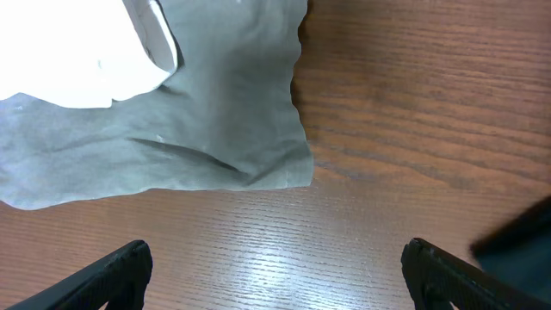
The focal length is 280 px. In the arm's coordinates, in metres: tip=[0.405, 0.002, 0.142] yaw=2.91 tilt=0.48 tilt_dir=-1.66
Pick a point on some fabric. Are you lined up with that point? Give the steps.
Fabric: pixel (89, 59)
Spot straight below the gripper: (288, 196)
Gap right in the picture ≈ -0.104 m
Gap up in the picture ≈ 0.084 m
Picture right, in the arm's axes = (cos(yaw), sin(yaw)) = (cos(2.91), sin(2.91)) = (-0.973, 0.230)
Picture up, in the arm's axes = (-sin(yaw), cos(yaw)) = (-0.230, -0.973)
Move = gap right * picture right + gap up * picture up = -0.104 * (-0.973, 0.230) + 0.084 * (-0.230, -0.973) = (0.082, -0.106) m
New position = tip + move = (0.405, 0.002) + (0.082, -0.106) = (0.487, -0.104) m
Length of the move = sqrt(0.082^2 + (-0.106)^2) = 0.134 m
Lined up (within 0.02 m)? 0.134 >= 0.02, so no
